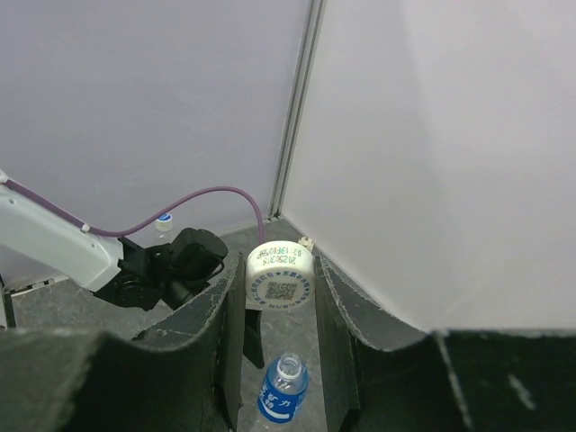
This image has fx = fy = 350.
**Question:** Of point x=508, y=324 and point x=294, y=245, which is a longer way from the camera?
**Answer:** Point x=508, y=324 is farther.

**Question:** Compute the depth difference, point x=229, y=142 minus point x=187, y=371.
**Answer:** It's 34 inches farther away.

**Question:** what depth is point x=116, y=281 at
**Answer:** 17 inches or so.

**Question:** Give me the direct distance from point x=294, y=245 to point x=187, y=371.
**Answer:** I get 4 inches.

**Question:** Let me know the depth of point x=24, y=161.
**Answer:** I'd estimate 26 inches.

